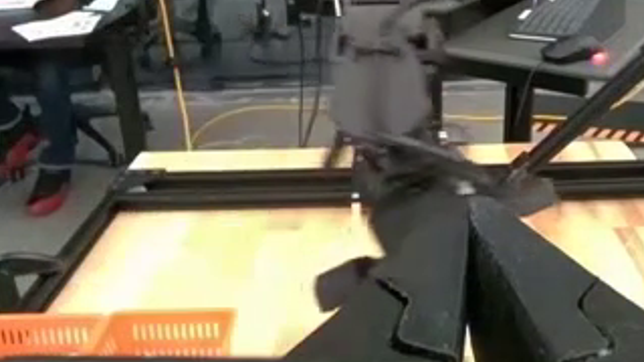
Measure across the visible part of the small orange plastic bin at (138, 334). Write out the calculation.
True span ≈ 11.4 cm
Edges: (99, 333), (231, 333)
Apparent span = 231 − 99 = 132 px
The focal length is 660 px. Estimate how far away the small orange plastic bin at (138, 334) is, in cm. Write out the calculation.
Depth = focal length × true span ÷ apparent span = 660 × 11.4 ÷ 132 = 57.0 cm
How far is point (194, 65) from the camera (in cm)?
341.3
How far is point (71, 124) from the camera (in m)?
2.399
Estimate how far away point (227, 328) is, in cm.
55.6
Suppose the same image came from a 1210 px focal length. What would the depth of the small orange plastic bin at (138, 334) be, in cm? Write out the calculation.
Depth = focal length × true span ÷ apparent span = 1210 × 11.4 ÷ 132 = 104.5 cm
